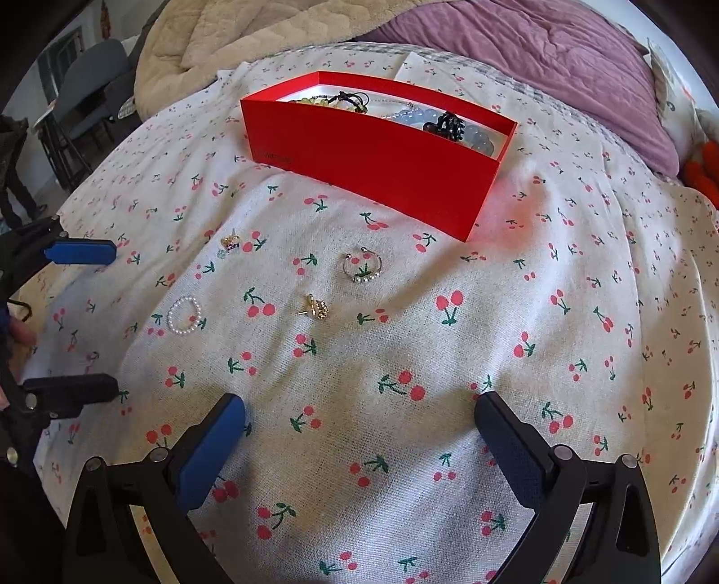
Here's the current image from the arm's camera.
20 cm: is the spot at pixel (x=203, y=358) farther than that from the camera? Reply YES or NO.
NO
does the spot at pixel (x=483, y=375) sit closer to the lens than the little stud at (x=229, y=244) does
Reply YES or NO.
YES
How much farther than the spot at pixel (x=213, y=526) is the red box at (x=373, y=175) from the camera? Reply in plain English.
Estimated 7.1 cm.
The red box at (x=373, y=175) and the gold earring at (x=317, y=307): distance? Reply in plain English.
My estimate is 8.4 cm.
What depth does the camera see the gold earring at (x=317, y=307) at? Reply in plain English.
12.4 cm from the camera.
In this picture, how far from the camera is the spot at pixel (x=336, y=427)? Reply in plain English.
The spot at pixel (x=336, y=427) sits about 9.8 cm away.
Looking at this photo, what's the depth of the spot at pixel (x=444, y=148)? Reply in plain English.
The depth is 10.9 cm.
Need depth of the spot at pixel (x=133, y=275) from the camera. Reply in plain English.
I'd estimate 13.2 cm.
